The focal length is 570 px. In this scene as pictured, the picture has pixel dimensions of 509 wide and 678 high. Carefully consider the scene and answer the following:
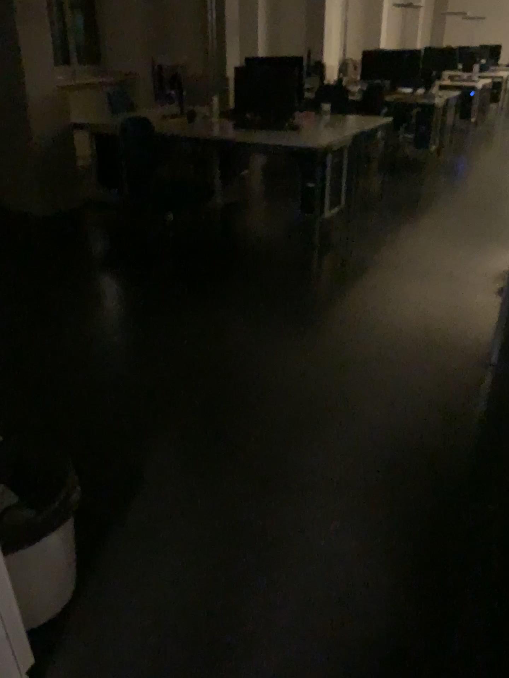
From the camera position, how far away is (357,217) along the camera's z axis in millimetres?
4699

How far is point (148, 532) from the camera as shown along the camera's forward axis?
176cm

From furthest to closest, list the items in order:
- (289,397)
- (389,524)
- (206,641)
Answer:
(289,397) → (389,524) → (206,641)

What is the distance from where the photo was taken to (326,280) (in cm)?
356

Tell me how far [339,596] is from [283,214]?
3696 millimetres

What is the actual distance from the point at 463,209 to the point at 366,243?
1.28 metres

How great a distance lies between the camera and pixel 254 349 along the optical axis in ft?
9.20

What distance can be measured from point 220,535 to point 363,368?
116cm

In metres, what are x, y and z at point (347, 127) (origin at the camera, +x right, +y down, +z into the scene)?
(0.74, -1.61, 4.48)

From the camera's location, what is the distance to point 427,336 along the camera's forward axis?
290cm

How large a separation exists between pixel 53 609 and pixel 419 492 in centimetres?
117

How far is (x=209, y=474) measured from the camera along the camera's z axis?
6.56 ft

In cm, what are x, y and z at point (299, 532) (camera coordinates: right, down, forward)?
(14, 62, 176)

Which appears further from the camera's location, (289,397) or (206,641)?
(289,397)

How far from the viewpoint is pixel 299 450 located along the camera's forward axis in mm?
2113

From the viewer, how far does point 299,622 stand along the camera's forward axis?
1.49 meters

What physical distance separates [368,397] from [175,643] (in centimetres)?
130

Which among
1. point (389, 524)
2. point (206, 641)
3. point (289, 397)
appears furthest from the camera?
point (289, 397)

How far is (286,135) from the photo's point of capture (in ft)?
14.1

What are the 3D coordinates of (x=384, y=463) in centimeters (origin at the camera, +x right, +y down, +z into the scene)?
(47, 47, 204)

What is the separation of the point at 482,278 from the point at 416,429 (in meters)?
1.74

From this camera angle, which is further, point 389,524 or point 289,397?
point 289,397
